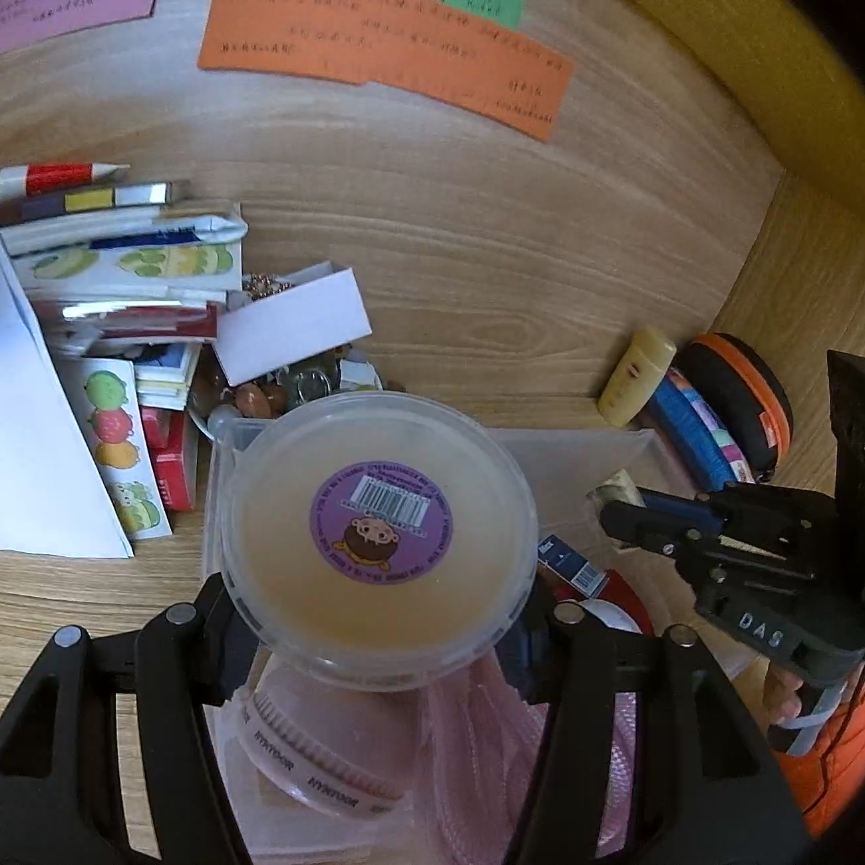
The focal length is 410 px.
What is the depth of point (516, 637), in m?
0.074
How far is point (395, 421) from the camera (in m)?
0.093
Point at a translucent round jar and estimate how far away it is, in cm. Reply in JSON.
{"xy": [376, 464], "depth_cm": 8.6}
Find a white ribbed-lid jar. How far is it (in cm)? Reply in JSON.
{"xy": [309, 752], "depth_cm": 8.5}
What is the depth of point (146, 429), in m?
0.150
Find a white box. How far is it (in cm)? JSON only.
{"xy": [290, 326], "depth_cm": 17.8}
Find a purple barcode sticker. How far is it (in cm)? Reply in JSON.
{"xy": [379, 522], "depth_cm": 7.8}
